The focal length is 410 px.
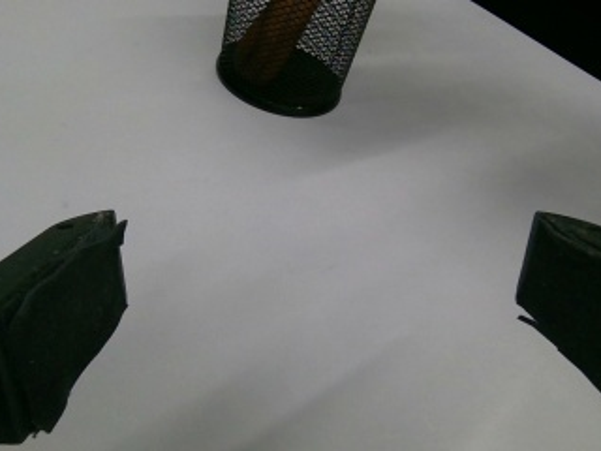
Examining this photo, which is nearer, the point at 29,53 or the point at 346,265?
the point at 346,265

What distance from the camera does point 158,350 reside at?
13.3cm

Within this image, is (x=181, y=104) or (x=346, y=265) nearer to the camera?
(x=346, y=265)

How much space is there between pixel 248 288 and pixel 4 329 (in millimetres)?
108

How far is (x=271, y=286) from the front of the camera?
162 millimetres

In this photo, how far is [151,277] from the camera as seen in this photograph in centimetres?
15.0

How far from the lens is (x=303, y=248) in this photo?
0.179 metres

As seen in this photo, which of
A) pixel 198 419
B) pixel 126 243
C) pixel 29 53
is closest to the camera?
pixel 198 419

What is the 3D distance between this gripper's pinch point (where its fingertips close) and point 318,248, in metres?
0.071

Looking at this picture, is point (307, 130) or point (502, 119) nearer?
point (307, 130)

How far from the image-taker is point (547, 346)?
181 millimetres

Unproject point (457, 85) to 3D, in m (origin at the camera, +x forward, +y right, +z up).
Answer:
(0.345, 0.132, 0.118)

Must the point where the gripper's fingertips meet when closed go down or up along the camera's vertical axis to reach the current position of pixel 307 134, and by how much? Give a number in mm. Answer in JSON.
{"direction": "up", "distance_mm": 55}

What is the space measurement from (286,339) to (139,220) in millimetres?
76

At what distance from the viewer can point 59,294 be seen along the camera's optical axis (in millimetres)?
64

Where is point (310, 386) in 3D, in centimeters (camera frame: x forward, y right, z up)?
(14.0, 0.3, -5.5)

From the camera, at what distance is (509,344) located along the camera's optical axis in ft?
0.579

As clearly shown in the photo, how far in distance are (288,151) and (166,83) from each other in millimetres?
82

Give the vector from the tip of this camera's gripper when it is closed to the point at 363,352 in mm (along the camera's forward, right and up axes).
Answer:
(42, 15, -46)

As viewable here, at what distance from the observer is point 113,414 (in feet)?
0.384

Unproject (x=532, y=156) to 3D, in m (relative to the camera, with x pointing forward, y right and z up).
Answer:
(0.297, 0.169, 0.050)

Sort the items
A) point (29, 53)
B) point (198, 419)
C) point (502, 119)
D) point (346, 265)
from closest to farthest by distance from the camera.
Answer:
point (198, 419), point (346, 265), point (29, 53), point (502, 119)

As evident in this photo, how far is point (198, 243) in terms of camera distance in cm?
16.6

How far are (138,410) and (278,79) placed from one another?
0.182 m

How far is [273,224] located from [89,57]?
151 millimetres

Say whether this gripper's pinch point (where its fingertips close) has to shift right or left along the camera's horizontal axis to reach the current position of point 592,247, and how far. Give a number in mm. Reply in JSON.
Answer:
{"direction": "right", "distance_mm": 44}
